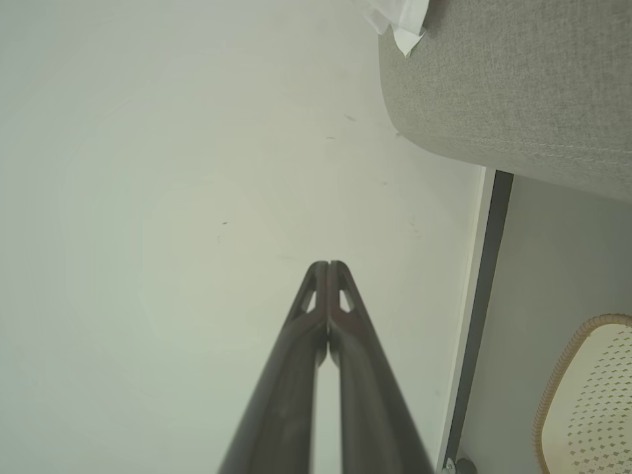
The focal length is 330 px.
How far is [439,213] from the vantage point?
65.7 cm

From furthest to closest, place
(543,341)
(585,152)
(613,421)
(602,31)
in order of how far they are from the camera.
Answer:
(543,341)
(613,421)
(585,152)
(602,31)

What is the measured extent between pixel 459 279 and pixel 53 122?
0.834m

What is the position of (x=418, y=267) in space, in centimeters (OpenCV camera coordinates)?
(22.8, 6.8, 70.0)

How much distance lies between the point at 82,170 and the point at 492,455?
1107 millimetres

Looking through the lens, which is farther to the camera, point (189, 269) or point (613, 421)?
point (189, 269)

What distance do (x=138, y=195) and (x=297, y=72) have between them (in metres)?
0.358

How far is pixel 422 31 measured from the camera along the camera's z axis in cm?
26.2

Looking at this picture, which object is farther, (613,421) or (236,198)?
(236,198)

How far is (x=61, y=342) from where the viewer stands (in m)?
0.703

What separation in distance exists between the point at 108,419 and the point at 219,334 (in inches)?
15.32

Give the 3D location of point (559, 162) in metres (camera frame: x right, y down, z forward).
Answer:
(0.143, -0.045, 0.180)

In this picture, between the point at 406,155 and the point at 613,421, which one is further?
the point at 406,155

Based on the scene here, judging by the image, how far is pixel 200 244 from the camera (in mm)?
651

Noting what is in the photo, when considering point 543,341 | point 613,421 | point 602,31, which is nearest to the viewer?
point 602,31

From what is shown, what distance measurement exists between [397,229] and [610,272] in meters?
0.361

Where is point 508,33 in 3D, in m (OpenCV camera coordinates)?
(0.104, -0.110, 0.170)

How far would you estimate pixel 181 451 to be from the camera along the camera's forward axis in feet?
2.782

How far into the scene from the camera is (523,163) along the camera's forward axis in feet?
0.723

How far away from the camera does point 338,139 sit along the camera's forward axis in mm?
597

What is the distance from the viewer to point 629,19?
0.353 ft

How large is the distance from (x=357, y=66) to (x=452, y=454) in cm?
109.8

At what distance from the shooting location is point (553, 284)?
550 mm
